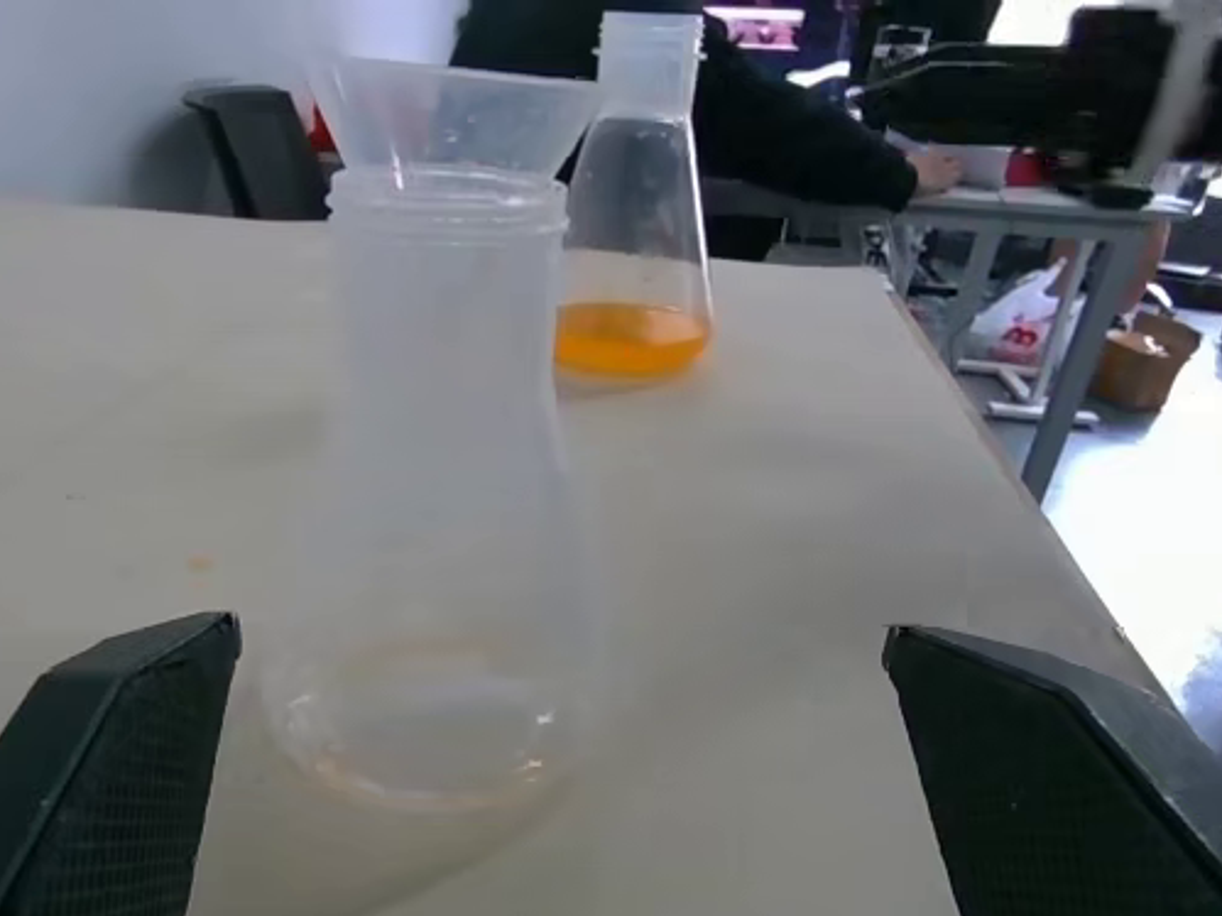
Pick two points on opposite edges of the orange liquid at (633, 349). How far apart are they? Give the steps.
Actual size ≈ 3.4 cm
Opposite edges: (633, 304), (633, 378)
Size in the image = 378 - 304 = 74 px
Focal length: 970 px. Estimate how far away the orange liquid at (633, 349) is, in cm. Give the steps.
Depth = focal length · actual size / size in the image = 970 · 3.4 / 74 = 44.6 cm
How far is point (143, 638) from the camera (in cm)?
9.0
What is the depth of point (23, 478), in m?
0.359
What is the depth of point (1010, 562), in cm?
33.1
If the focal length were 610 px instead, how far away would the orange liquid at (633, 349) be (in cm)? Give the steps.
Depth = focal length · actual size / size in the image = 610 · 3.4 / 74 = 28.0 cm
